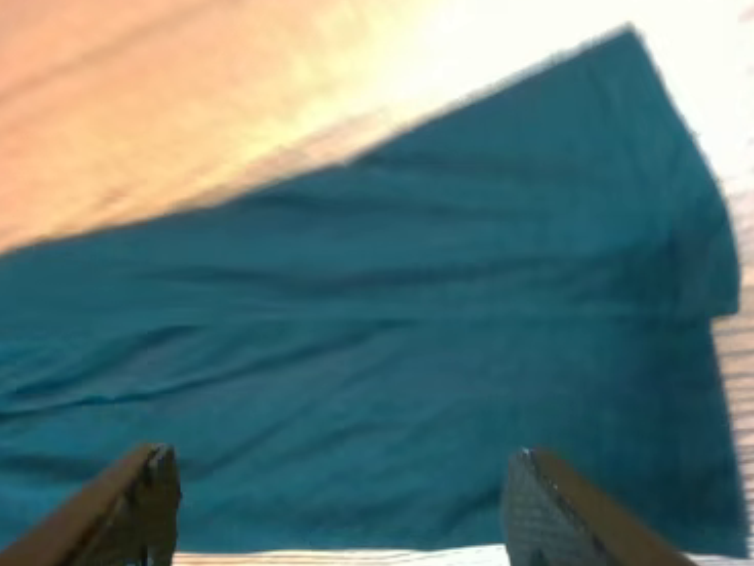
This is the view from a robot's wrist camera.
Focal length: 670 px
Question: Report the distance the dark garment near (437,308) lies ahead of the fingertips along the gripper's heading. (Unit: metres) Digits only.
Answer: 0.207

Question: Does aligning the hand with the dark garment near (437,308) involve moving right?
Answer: Yes.

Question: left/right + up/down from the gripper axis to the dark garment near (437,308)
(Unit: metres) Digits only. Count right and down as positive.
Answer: 0.046, 0.095

